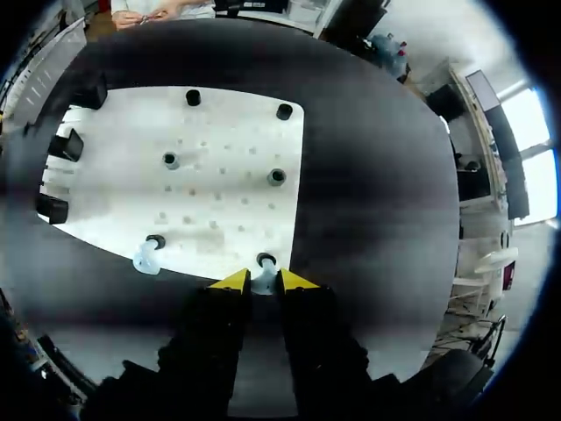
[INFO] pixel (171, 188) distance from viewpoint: 12.5 cm
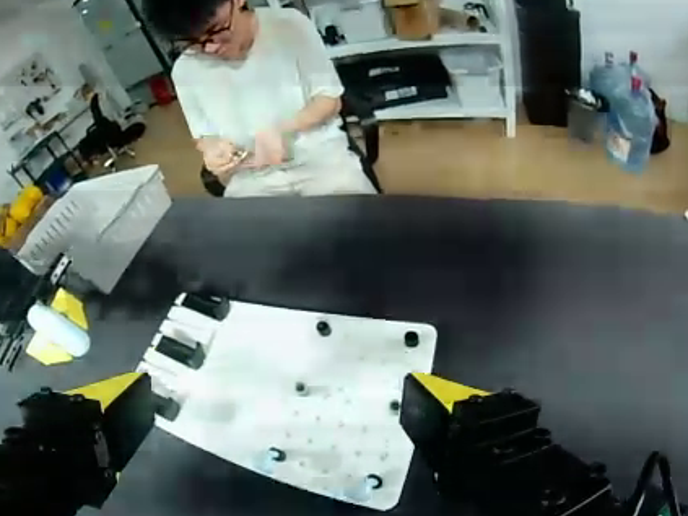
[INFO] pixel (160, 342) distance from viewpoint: 31.3 cm
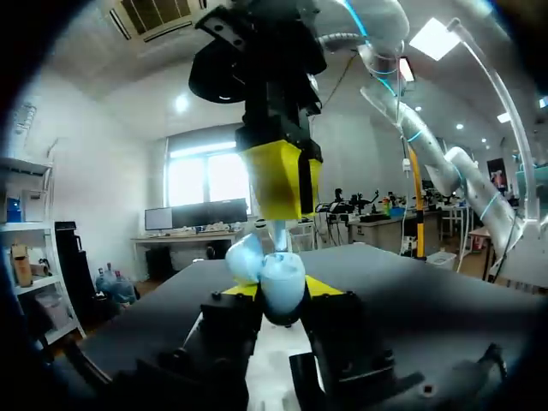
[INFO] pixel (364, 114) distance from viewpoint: 284.4 cm
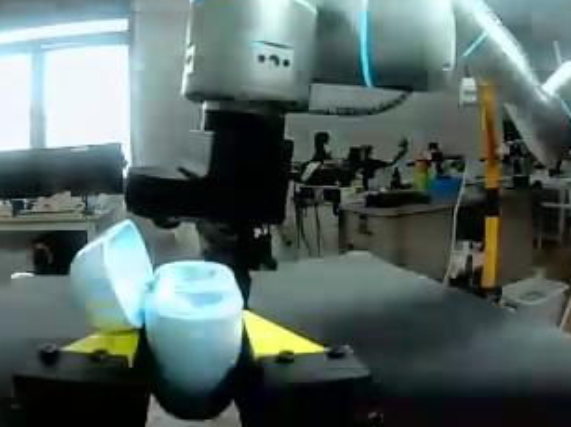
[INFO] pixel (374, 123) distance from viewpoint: 305.2 cm
